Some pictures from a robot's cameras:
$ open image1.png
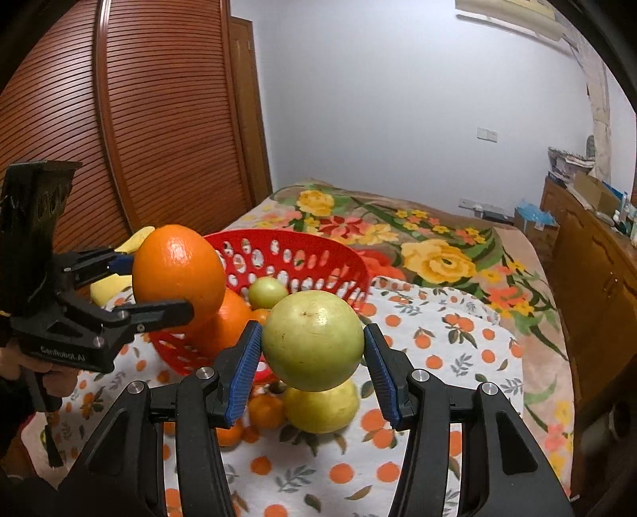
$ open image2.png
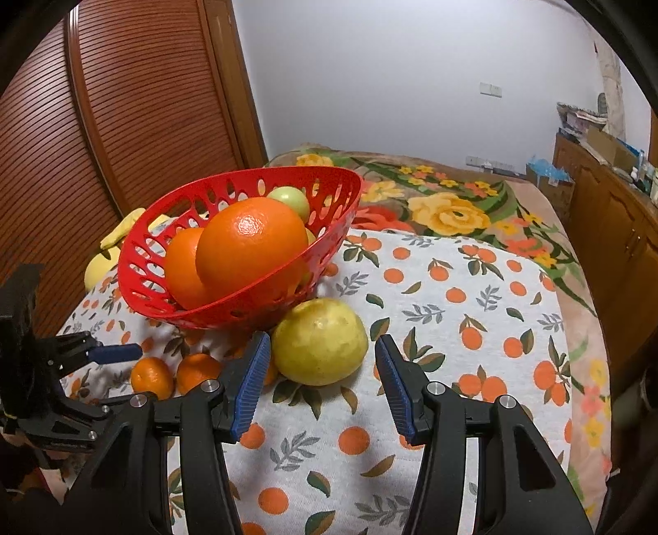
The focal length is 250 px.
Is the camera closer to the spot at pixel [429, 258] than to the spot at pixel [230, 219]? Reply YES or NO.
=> NO
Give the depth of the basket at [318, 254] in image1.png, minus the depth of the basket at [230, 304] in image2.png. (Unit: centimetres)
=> 19.0cm
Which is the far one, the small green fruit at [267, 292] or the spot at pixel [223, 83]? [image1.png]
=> the spot at pixel [223, 83]
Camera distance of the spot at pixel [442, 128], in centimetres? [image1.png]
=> 147.5cm
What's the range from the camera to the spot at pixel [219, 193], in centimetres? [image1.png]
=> 116.1cm
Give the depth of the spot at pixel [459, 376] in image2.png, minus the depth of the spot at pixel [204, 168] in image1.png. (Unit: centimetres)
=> -86.7cm
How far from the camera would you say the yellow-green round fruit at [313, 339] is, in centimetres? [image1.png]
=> 10.1cm
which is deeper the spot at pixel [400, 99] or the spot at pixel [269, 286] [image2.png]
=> the spot at pixel [400, 99]
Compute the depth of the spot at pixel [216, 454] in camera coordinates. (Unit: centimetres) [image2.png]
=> 5.1cm
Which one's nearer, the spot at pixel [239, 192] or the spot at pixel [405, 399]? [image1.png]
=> the spot at pixel [405, 399]
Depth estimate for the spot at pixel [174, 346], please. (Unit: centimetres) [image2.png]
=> 22.2cm
